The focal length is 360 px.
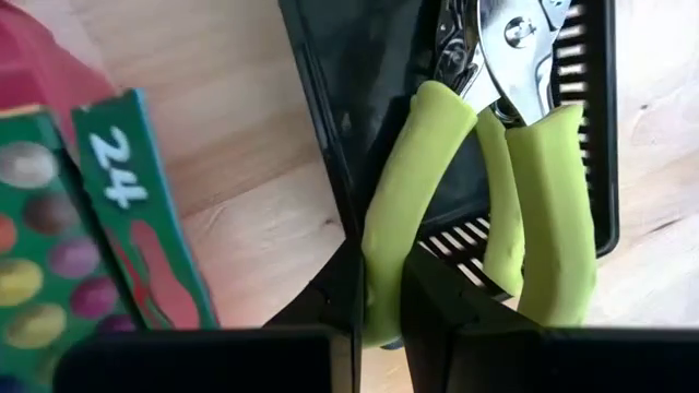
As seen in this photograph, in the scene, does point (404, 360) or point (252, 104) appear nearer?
point (252, 104)

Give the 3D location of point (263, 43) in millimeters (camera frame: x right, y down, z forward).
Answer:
(-35, -62, 145)

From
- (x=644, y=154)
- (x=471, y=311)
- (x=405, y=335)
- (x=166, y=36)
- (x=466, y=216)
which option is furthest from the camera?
(x=644, y=154)

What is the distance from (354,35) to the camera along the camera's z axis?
153 millimetres

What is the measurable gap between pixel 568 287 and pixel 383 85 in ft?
0.358

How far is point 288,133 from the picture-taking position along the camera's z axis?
15.7 centimetres

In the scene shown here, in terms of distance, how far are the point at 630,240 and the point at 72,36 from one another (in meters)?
0.319

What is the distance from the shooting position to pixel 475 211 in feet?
0.626

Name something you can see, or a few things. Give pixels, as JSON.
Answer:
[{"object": "small pliers", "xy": [501, 207]}, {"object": "black slotted tray", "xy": [590, 131]}, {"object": "green printed box", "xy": [142, 218]}]

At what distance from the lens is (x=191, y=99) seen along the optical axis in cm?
14.3

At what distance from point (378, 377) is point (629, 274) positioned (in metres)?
0.187

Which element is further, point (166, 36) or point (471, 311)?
point (166, 36)

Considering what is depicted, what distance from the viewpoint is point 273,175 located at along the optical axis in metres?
0.159

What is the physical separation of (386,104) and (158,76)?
0.095m

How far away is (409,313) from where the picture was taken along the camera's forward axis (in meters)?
0.087

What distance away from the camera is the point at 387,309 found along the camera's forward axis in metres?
0.093

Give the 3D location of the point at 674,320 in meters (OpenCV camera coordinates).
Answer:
(0.248, 0.096, 0.268)

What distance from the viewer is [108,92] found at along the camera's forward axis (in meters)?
0.131
